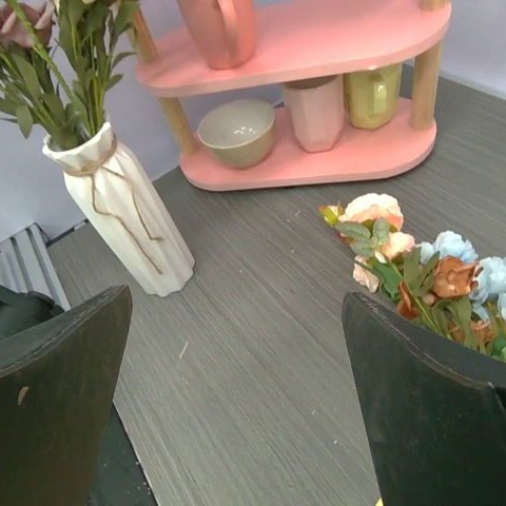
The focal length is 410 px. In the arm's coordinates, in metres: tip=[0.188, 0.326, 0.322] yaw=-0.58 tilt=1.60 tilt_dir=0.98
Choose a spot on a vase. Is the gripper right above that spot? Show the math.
Vase: at (108, 183)
Spot straight below the gripper: (321, 488)
Error right in the picture ~ -0.159 m
Error up in the picture ~ 0.234 m
Picture right, in the arm's axes = (cos(yaw), sin(yaw)) = (cos(-0.58), sin(-0.58)) = (0.836, -0.548)
Picture up, in the arm's axes = (-sin(yaw), cos(yaw)) = (0.548, 0.836)
Move = error right * picture right + error up * picture up = -0.159 * (0.836, -0.548) + 0.234 * (0.548, 0.836) = (-0.005, 0.283) m
Target = tip + move = (0.188, 0.326) + (-0.005, 0.283) = (0.183, 0.609) m
Distance to move = sqrt((-0.005)**2 + 0.283**2) = 0.283 m
Lined up (within 0.02 m)? 0.283 >= 0.02, so no
